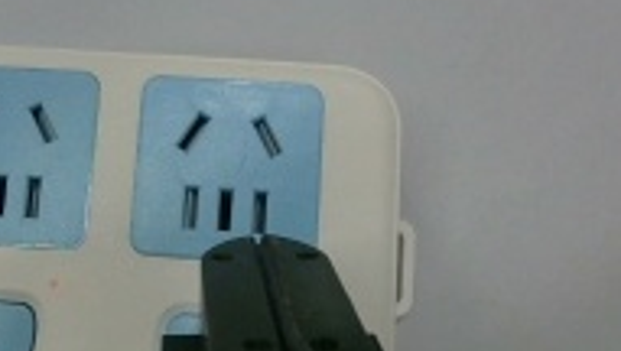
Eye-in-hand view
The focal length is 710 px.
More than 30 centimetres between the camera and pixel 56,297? No
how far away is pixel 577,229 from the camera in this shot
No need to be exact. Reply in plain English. Looks like 17 centimetres.
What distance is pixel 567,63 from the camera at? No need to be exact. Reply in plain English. I'd estimate 18 centimetres.
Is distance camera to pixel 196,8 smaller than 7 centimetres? No
